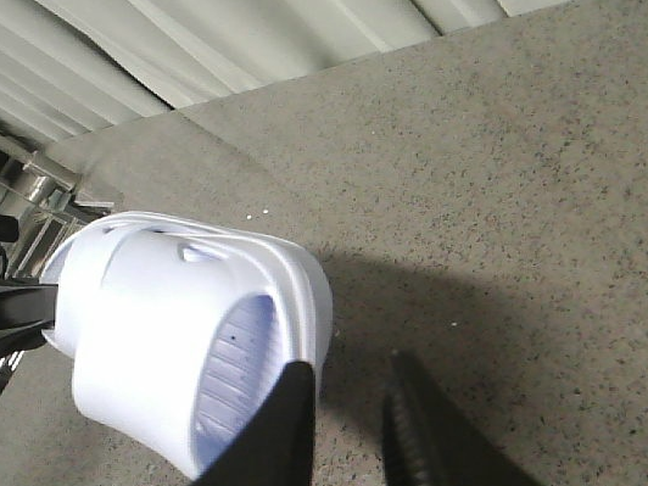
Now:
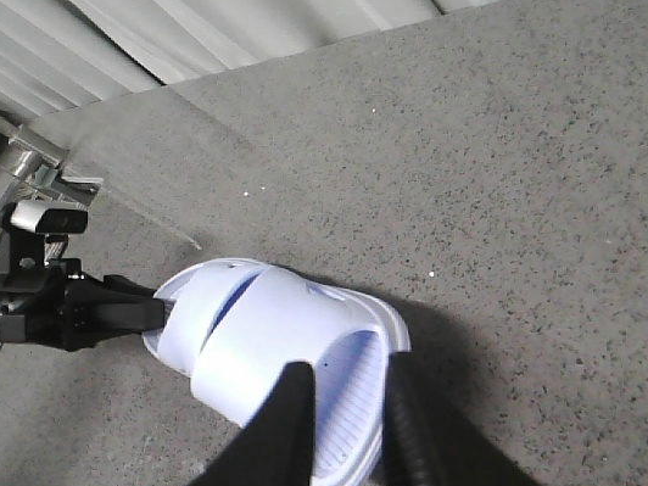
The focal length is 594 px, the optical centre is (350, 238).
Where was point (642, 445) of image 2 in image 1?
[642, 480]
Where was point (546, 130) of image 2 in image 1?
[542, 152]
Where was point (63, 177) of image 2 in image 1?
[77, 201]
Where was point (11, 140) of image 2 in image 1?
[25, 166]
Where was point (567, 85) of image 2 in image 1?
[562, 105]
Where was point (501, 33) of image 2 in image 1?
[497, 53]
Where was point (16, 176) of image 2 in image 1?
[31, 201]
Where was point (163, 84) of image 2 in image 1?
[173, 109]
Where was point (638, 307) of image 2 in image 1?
[636, 335]
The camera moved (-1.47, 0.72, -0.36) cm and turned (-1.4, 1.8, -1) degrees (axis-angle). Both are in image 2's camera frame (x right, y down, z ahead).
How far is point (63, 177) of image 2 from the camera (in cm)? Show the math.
In image 1: (77, 201)
Lens distortion: small
Corrected for the turn = (77, 201) rotated by (1.4, -1.8, 1) degrees = (54, 181)
Shift in x = 54 - 63 = -9 px, too small to triangulate
Depth by eye ~ 108.4 cm
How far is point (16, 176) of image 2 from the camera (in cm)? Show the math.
In image 1: (31, 201)
Lens distortion: small
Corrected for the turn = (31, 201) rotated by (1.4, -1.8, 1) degrees = (7, 180)
Shift in x = 7 - 16 = -9 px, too small to triangulate
Depth by eye ~ 109.6 cm
